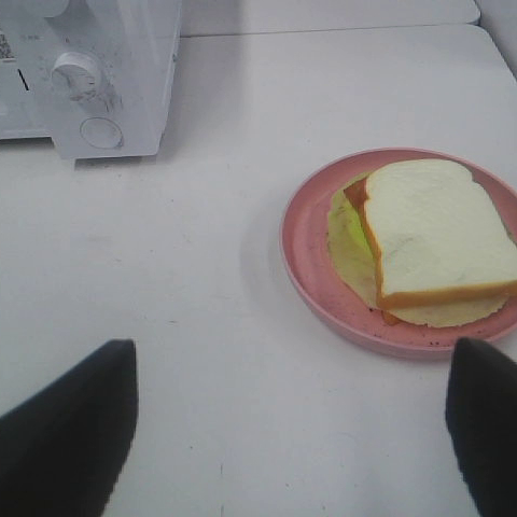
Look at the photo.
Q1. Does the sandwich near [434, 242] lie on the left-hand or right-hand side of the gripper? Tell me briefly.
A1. I'd say right.

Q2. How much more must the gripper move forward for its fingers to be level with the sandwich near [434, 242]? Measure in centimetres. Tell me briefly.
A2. The sandwich near [434, 242]: 27.0 centimetres.

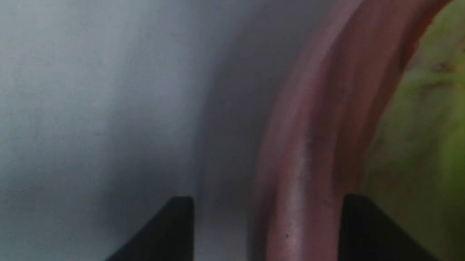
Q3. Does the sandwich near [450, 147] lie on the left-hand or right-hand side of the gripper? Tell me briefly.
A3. I'd say right.

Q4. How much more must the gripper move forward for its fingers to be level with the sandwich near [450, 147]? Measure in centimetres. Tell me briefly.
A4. The sandwich near [450, 147]: 1.7 centimetres.

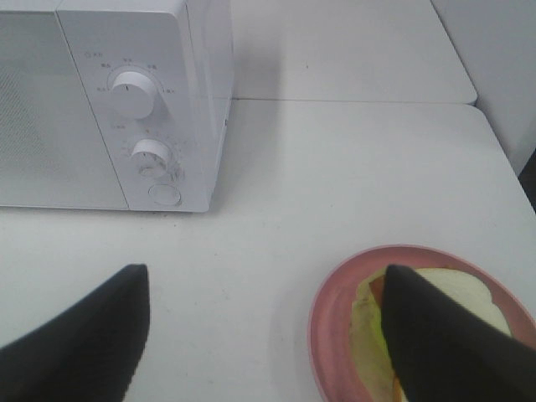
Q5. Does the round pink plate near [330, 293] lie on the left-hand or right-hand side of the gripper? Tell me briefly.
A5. I'd say right.

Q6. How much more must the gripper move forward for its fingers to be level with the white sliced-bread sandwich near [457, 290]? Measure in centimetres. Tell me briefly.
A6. The white sliced-bread sandwich near [457, 290]: 21.8 centimetres.

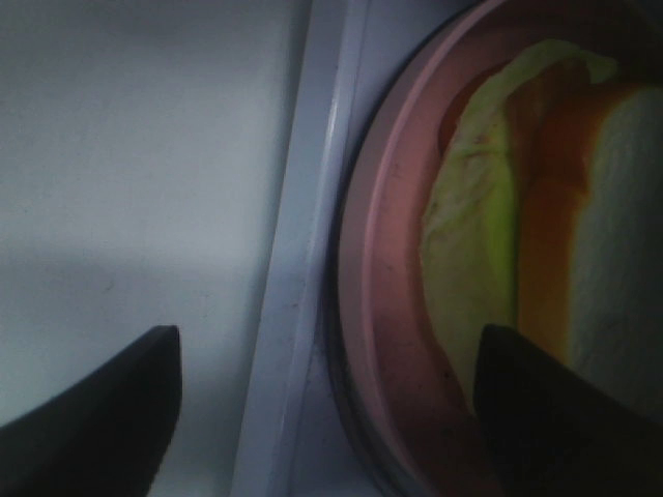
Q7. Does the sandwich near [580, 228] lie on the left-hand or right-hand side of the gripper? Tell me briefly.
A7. I'd say right.

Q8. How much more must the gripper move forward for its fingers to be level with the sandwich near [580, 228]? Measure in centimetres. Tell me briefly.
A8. The sandwich near [580, 228]: 7.3 centimetres.

